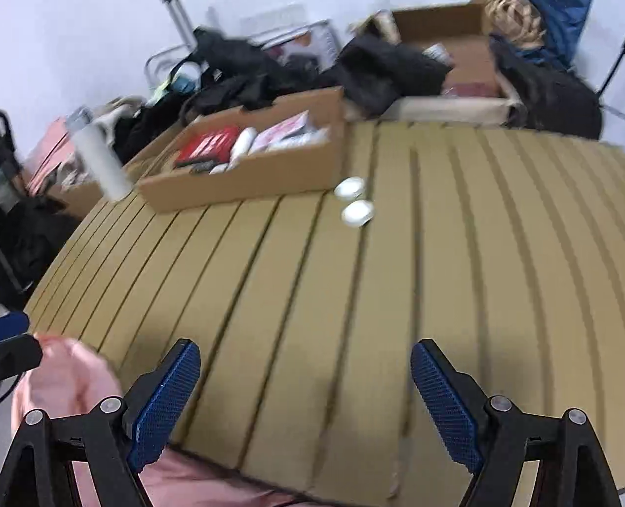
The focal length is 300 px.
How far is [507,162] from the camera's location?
34.8cm

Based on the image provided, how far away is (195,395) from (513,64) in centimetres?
78.7

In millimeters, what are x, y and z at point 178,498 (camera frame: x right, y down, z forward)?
(-95, 177, 149)

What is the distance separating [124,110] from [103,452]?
101.1 centimetres

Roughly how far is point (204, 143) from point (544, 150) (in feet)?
1.940

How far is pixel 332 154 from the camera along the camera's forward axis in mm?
339

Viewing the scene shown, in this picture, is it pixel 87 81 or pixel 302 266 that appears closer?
pixel 302 266

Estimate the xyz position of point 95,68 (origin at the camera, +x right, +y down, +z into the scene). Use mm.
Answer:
(-1049, -913, 983)

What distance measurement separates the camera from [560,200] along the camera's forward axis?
282mm

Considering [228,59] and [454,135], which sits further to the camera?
[228,59]

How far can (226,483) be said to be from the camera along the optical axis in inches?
6.88

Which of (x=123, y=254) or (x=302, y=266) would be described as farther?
(x=123, y=254)

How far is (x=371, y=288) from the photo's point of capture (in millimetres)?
274

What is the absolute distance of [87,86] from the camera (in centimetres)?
105.8

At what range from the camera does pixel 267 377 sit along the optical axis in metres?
0.239

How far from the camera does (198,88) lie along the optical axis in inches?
35.25

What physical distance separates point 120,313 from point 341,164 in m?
0.355

